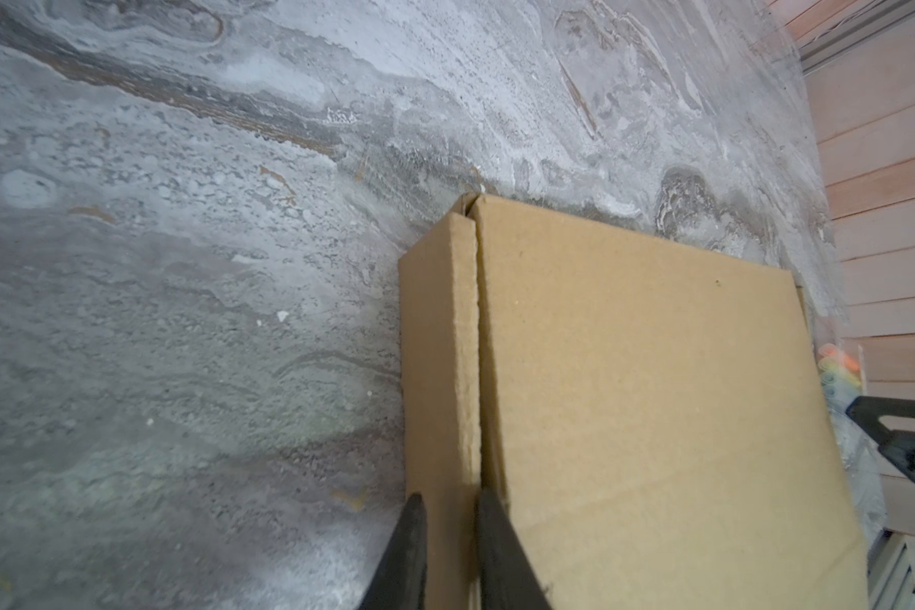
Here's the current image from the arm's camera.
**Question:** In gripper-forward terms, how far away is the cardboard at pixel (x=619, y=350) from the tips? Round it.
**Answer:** ~2 inches.

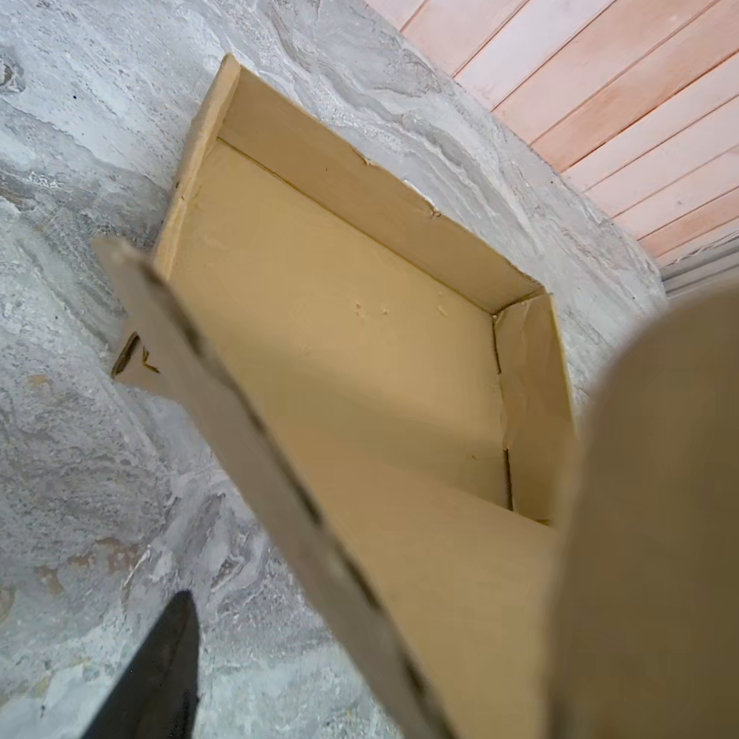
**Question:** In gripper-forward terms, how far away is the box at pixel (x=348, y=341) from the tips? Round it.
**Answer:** ~8 inches.

